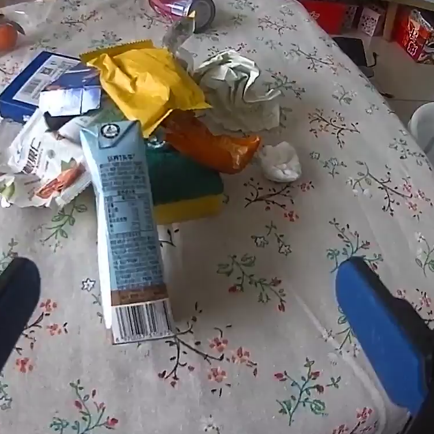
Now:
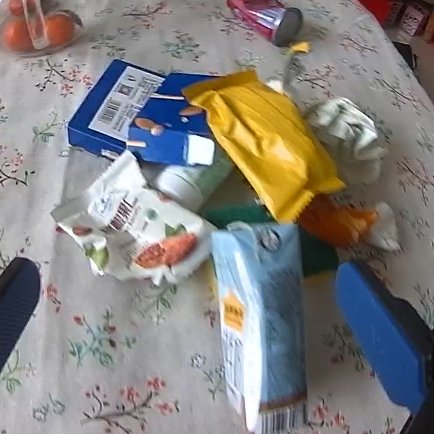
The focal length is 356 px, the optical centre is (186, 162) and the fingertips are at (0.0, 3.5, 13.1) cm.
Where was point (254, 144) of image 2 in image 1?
[129, 83]
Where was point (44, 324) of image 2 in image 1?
out of view
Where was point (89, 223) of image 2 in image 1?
[5, 170]
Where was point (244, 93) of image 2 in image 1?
[133, 52]
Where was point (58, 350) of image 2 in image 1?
out of view
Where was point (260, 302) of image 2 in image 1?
[100, 182]
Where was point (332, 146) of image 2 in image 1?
[219, 92]
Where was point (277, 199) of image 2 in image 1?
[141, 118]
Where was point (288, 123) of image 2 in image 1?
[161, 65]
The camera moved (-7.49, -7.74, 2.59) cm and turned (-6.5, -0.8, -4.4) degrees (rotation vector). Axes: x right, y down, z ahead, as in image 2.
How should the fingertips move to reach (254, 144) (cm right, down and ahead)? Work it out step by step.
Match in image 1: (129, 83)
Lens distortion: small
Without the rotation = (129, 83) rotated by (6.5, 0.8, 4.4) degrees = (140, 35)
Shift in x = 140 - 254 = -114 px
Pixels from centre = 140 - 186 = -46 px
Depth = (focal length · move right - pixels from centre · move ahead) / shift = (356 · (-7.49) - (-46) · 2.59) / (-114) = (-2666.44 - (-119.14)) / (-114) = -2547.3 / (-114) = 22.3 cm
Right of the camera = (x - centre x) · depth / focal length = (254 - 186) · 22.3 / 356 = 4.3 cm
Down from the camera = (y - centre y) · depth / focal length = (144 - 162) · 22.3 / 356 = -1.1 cm
From the fingertips = (right, down, depth) - fingertips = (4.3, -1.1, 22.3) - (0.0, 3.5, 13.1) = (4.3, -4.6, 9.2) cm
Is that point where the fingertips would close? no
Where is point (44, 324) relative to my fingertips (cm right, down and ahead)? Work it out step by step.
Match in image 1: out of view, so can't triangulate
Estimated depth ≈ 20.3 cm
Right of the camera ≈ -9.3 cm
Down from the camera ≈ 10.7 cm
From the fingertips = (right, down, depth) - fingertips = (-9.3, 10.7, 20.3) - (0.0, 3.5, 13.1) = (-9.3, 7.2, 7.2) cm
Is that point where the fingertips would close? no
